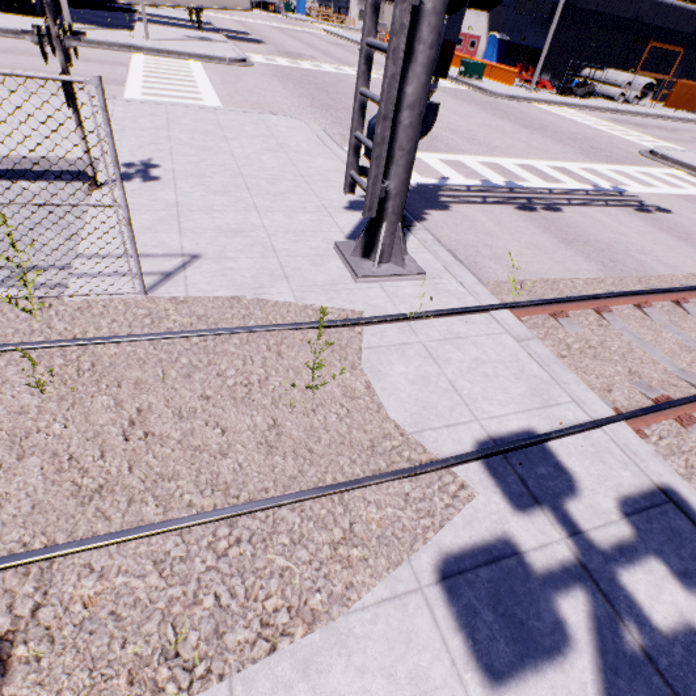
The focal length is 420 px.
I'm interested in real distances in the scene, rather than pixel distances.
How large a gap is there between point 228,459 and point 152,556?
33.0 inches

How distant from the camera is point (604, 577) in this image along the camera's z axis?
2.94 metres

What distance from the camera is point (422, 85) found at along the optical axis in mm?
4835

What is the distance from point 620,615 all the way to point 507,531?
857 mm

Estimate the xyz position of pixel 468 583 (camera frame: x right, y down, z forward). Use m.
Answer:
(0.83, 1.63, 2.79)

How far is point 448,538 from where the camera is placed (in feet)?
9.97

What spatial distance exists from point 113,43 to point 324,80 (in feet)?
31.7

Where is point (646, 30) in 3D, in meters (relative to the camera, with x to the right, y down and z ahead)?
(26.77, -28.25, 37.99)

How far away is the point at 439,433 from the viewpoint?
3844 mm

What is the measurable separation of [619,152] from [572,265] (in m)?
14.4

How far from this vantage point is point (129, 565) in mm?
2550

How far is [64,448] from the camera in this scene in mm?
3159

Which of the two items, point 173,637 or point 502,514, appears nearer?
point 173,637

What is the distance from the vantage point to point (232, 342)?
437 centimetres

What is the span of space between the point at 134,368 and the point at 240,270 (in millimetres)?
2224

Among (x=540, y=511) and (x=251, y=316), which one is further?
(x=251, y=316)

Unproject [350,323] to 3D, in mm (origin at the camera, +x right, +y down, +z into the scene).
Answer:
(36, -277, 4901)

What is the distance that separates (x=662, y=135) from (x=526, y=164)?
17.8 m

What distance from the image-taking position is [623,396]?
4.81 meters

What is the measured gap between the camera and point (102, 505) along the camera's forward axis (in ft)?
9.32

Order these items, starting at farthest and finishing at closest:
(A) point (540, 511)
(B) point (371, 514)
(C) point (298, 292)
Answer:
(C) point (298, 292), (A) point (540, 511), (B) point (371, 514)

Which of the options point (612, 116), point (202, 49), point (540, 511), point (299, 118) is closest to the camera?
point (540, 511)
